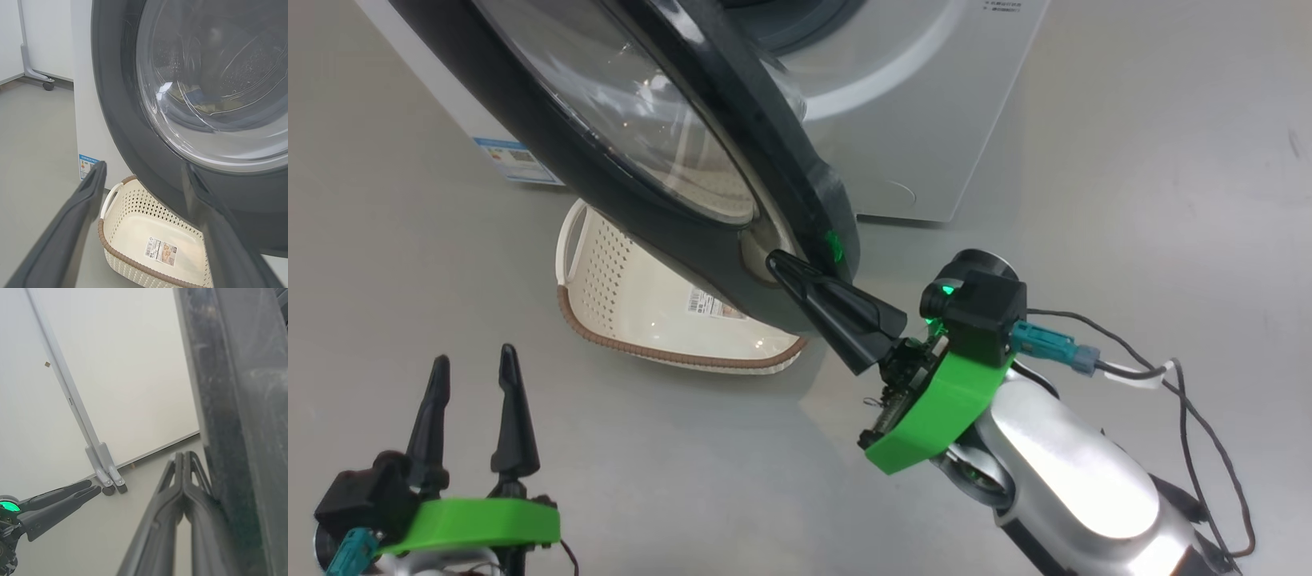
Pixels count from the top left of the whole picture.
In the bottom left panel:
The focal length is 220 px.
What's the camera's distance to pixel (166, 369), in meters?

I'd say 1.307 m.

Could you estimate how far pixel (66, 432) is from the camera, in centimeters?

Somewhere near 116.8 cm.

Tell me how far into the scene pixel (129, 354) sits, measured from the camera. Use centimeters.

Depth: 119.9 cm.

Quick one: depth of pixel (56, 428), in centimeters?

That's 114.6 cm.

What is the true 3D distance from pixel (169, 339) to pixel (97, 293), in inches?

It comes to 16.9 in.

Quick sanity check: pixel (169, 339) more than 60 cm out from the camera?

Yes.

